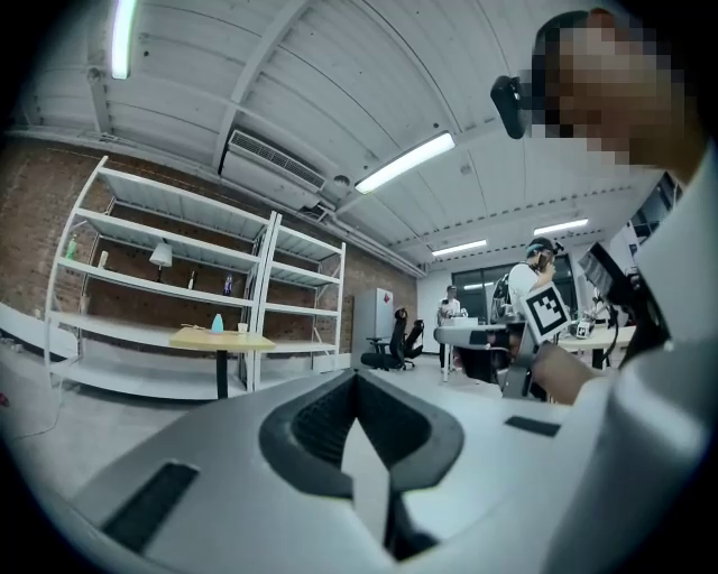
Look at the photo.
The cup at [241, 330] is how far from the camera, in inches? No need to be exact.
43 in
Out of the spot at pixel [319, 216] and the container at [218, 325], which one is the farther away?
the spot at pixel [319, 216]
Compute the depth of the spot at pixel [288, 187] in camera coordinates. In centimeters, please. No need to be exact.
191 cm
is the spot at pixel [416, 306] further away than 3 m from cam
yes
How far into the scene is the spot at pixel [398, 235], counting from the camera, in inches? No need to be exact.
142 in
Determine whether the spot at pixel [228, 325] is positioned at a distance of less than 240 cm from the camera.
yes
